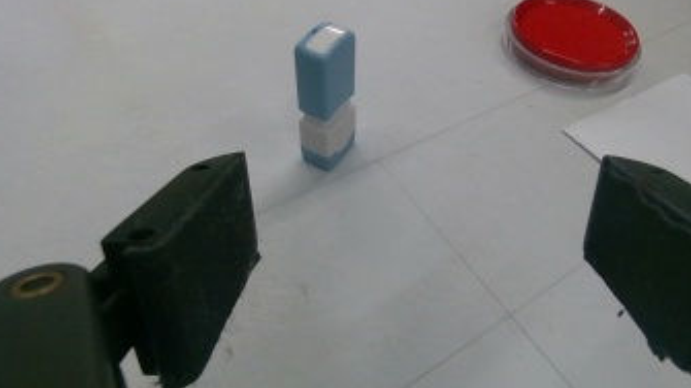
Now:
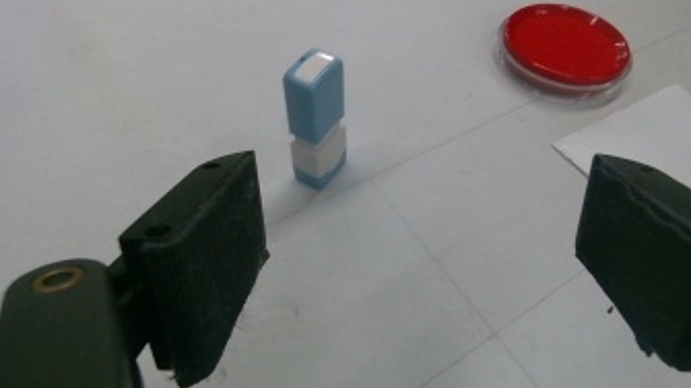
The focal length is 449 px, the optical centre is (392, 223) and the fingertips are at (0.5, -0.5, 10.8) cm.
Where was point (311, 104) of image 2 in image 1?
[322, 76]
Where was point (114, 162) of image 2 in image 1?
[116, 141]
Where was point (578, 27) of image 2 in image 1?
[586, 16]
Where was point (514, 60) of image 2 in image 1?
[523, 47]
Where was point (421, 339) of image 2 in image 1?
[434, 319]
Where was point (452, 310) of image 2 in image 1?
[466, 291]
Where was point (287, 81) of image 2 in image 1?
[298, 53]
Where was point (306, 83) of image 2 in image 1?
[318, 54]
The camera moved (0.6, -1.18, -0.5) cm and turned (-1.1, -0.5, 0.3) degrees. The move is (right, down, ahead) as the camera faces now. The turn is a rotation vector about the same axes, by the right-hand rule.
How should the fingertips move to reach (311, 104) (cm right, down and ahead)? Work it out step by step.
Match in image 1: (322, 76)
Lens distortion: small
Corrected for the turn = (322, 76) rotated by (1.1, 0.5, -0.3) degrees = (325, 67)
Parallax in y = 67 - 104 = -37 px
Pixels from centre = 67 - 223 = -156 px
Depth = (focal length * move down - pixels from centre * move ahead) / parallax = (449 * (-1.18) - (-156) * (-0.5)) / (-37) = (-529.82 - 78) / (-37) = -607.82 / (-37) = 16.4 cm
Right of the camera = (x - centre x) * depth / focal length = (311 - 392) * 16.4 / 449 = -3.0 cm
Down from the camera = (y - centre y) * depth / focal length = (104 - 223) * 16.4 / 449 = -4.3 cm
Offset = (right, down, depth) - fingertips = (-3.0, -4.3, 16.4) - (0.5, -0.5, 10.8) = (-3.5, -3.8, 5.6) cm
Between the fingers? no
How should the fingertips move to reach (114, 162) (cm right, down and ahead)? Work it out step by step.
Match in image 1: (116, 141)
Lens distortion: small
Corrected for the turn = (116, 141) rotated by (1.1, 0.5, -0.3) degrees = (120, 134)
Parallax in y = 134 - 162 = -28 px
Pixels from centre = 134 - 223 = -89 px
Depth = (focal length * move down - pixels from centre * move ahead) / parallax = (449 * (-1.18) - (-89) * (-0.5)) / (-28) = (-529.82 - 44.5) / (-28) = -574.32 / (-28) = 20.5 cm
Right of the camera = (x - centre x) * depth / focal length = (114 - 392) * 20.5 / 449 = -12.7 cm
Down from the camera = (y - centre y) * depth / focal length = (162 - 223) * 20.5 / 449 = -2.8 cm
Offset = (right, down, depth) - fingertips = (-12.7, -2.8, 20.5) - (0.5, -0.5, 10.8) = (-13.2, -2.3, 9.7) cm
Between the fingers? no
